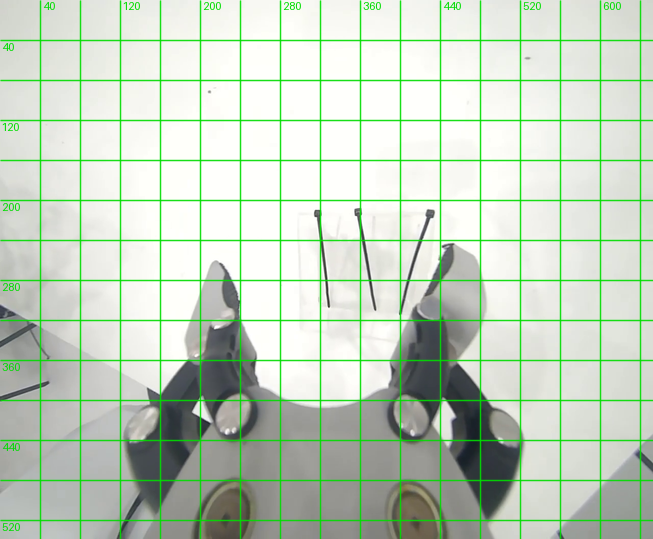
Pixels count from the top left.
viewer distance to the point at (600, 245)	15.7 cm
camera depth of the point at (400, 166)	17.7 cm
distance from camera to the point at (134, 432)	6.4 cm
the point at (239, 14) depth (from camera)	18.0 cm
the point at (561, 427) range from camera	19.1 cm
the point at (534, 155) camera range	15.5 cm
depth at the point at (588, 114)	14.3 cm
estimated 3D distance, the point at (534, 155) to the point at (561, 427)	22.3 cm
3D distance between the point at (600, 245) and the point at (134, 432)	26.1 cm
